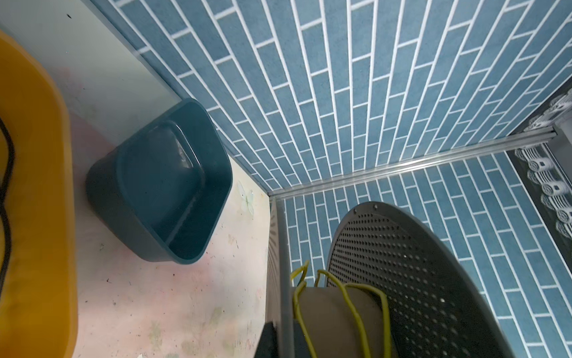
Q: How far back from the lens is the spot at 310,181? Reply in plain English.
A: 0.908 m, roughly.
Q: In this picture, how far from the camera is the spot at 196,263? Reply in plain English.
A: It's 0.389 m away.
Q: Which has the lower depth value, the spot at 106,162 or the spot at 145,60? Reply in plain English.
A: It's the spot at 106,162.
Q: How far away does the spot at 254,131 sit from the point where this was shot? Reply in plain English.
A: Somewhere near 0.614 m.
Q: Need depth of the spot at 448,327 from the camera. Reply in plain English.
A: 0.080 m or so.
